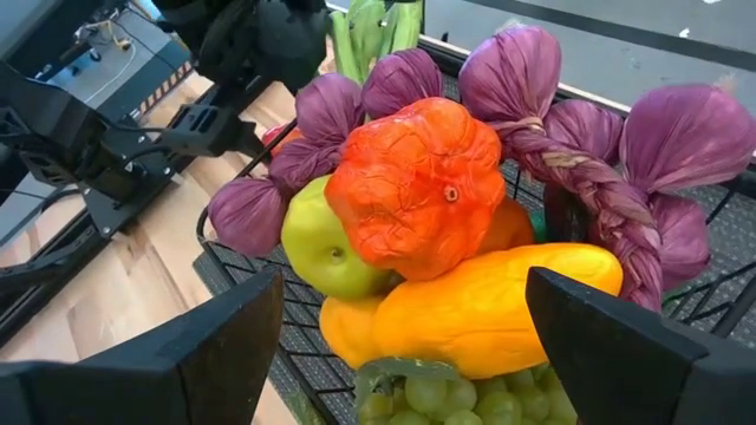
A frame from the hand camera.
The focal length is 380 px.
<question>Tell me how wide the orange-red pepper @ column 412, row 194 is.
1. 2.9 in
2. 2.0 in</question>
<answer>1</answer>
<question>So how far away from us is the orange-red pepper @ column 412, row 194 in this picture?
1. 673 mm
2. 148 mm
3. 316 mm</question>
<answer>2</answer>
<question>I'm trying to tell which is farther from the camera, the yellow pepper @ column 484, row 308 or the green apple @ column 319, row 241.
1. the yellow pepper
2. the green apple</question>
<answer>2</answer>
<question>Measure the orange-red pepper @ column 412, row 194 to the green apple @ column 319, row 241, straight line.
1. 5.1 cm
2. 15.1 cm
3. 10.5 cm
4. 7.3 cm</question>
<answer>4</answer>
